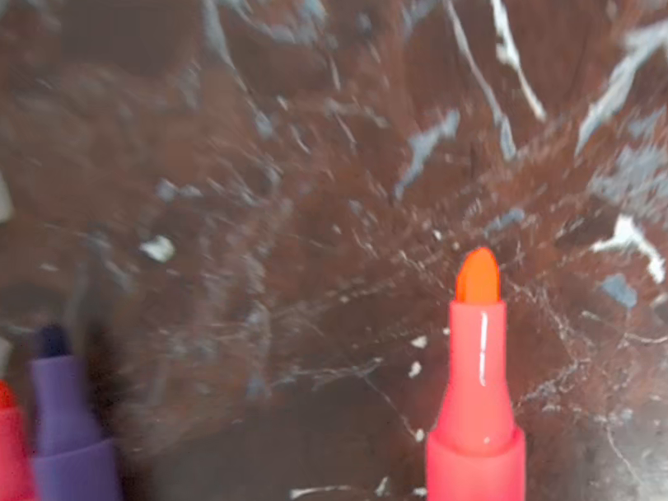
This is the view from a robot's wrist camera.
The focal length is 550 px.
Tell me how far into the scene the spot at pixel x=461, y=325 sits, measured from the camera.
7.6 centimetres.
I want to know how far the spot at pixel x=37, y=32 is from the camera.
15.6 centimetres.
For this image, determine the depth of the spot at pixel x=422, y=16.
12.9 centimetres.
How far does the spot at pixel x=618, y=287 lie from the point of view of this shot?
11.3 centimetres.
Of the spot at pixel x=251, y=367 and the spot at pixel x=614, y=344, which is a longer way from the camera?
The spot at pixel x=251, y=367.
